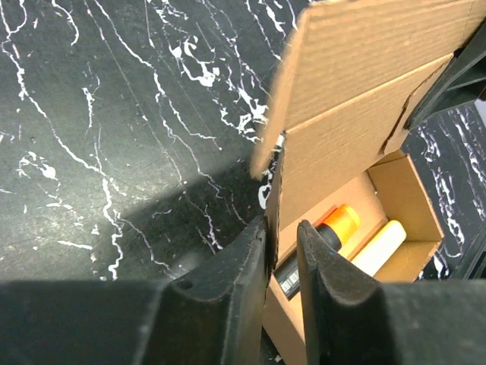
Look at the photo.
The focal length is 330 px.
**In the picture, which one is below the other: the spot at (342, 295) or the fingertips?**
the spot at (342, 295)

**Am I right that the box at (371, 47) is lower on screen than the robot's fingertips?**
no

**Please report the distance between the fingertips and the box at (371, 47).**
8.7 cm

